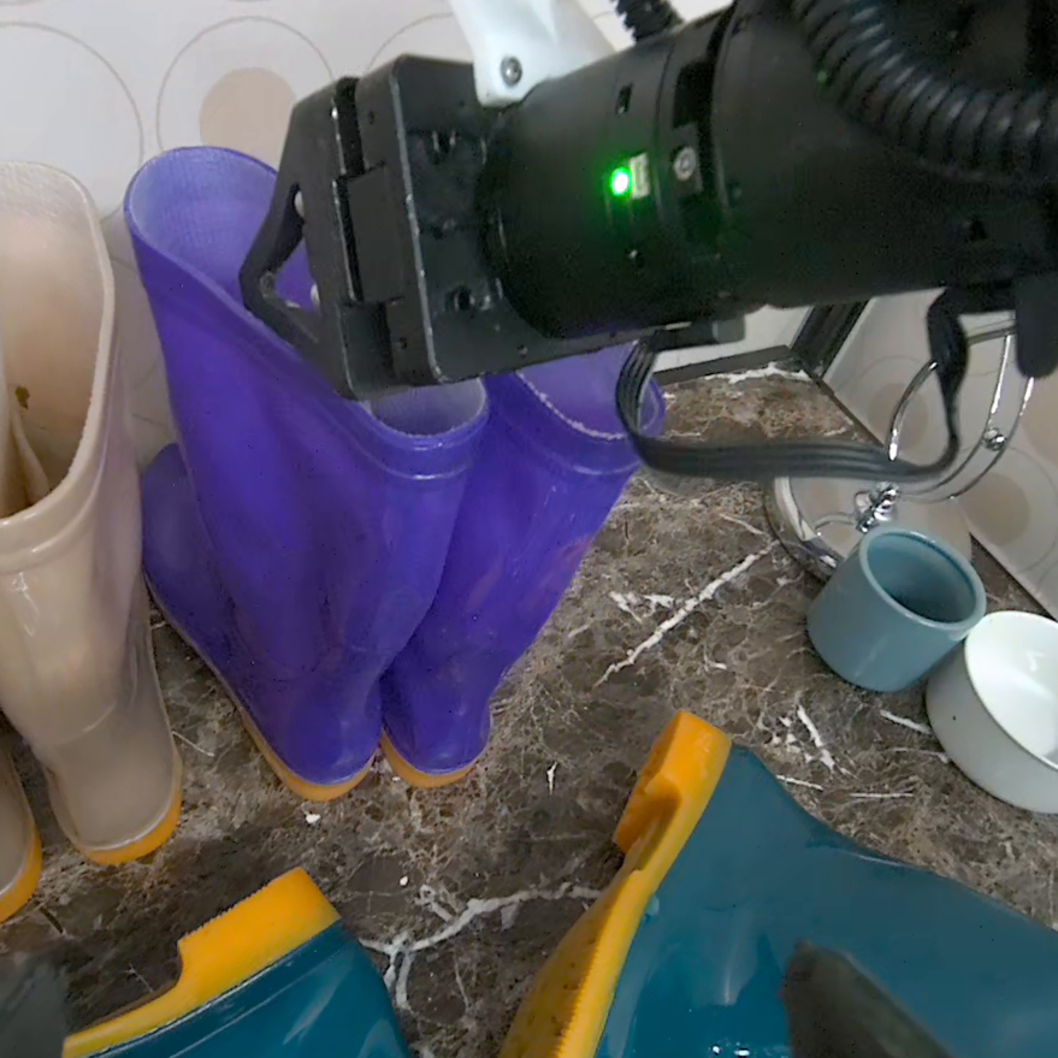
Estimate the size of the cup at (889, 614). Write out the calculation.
True span: about 10.1 cm
Opposite edges: (839, 675), (946, 547)
Span in pixels = sqrt((946 - 839)^2 + (675 - 547)^2) = 167 px
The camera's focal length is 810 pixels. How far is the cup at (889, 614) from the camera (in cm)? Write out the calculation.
Distance = focal length * true span / span in pixels = 810 * 10.1 / 167 = 49.0 cm
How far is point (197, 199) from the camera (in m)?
0.28
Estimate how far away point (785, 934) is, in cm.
37.1
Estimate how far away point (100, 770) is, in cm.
32.8
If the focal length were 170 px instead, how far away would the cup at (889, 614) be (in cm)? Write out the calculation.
Distance = focal length * true span / span in pixels = 170 * 10.1 / 167 = 10.3 cm
